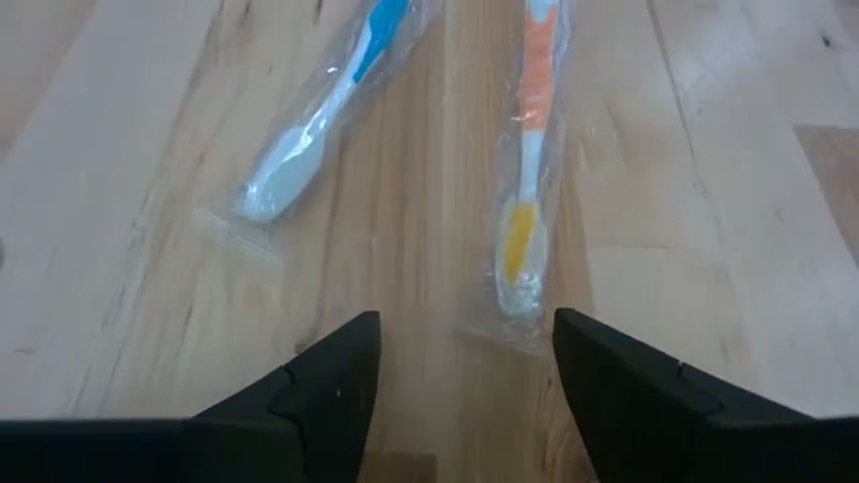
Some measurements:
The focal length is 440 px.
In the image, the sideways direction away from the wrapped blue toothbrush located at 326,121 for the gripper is right.
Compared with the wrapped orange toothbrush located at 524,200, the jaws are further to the left in the image.
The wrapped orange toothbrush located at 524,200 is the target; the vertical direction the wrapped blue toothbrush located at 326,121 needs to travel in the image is down.
